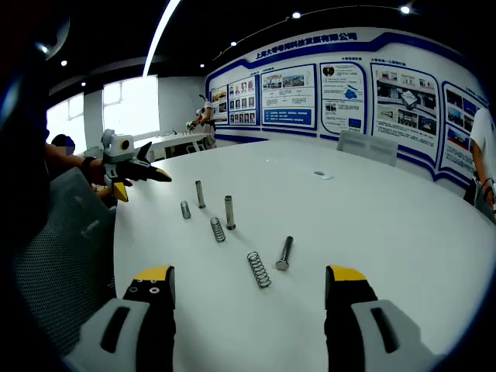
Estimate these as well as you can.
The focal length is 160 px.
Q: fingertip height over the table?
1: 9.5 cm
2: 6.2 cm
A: 2: 6.2 cm
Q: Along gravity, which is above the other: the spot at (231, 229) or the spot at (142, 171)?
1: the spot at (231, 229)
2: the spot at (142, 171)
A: 2: the spot at (142, 171)
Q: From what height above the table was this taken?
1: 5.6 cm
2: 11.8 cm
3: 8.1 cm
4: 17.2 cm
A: 4: 17.2 cm
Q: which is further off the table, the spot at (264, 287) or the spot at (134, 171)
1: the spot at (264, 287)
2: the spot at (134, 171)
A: 2: the spot at (134, 171)
